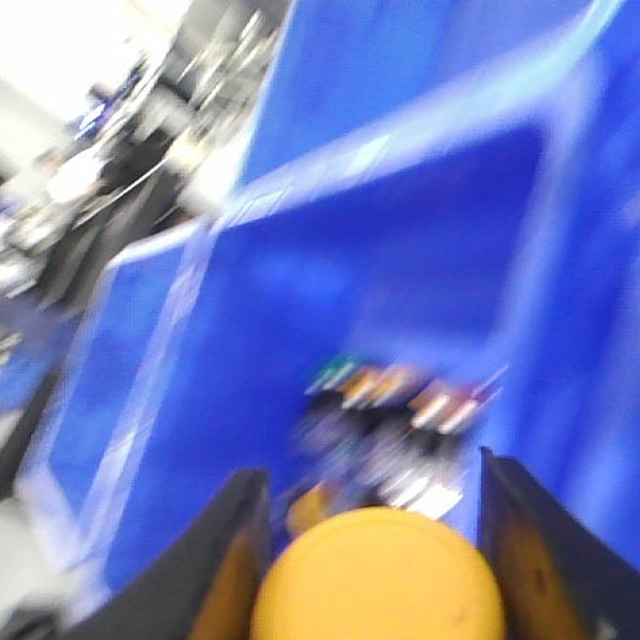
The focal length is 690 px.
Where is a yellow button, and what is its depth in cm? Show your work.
Pixel: (381, 596)
Endpoints: (260, 594), (497, 594)
Apparent size = 497 - 260 = 237 px
Real size ≈ 3.2 cm
Distance = focal length * real size / apparent size = 690 * 3.2 / 237 = 9.3 cm
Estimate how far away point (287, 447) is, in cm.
65.1
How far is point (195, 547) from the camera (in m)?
0.09
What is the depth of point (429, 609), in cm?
9.2
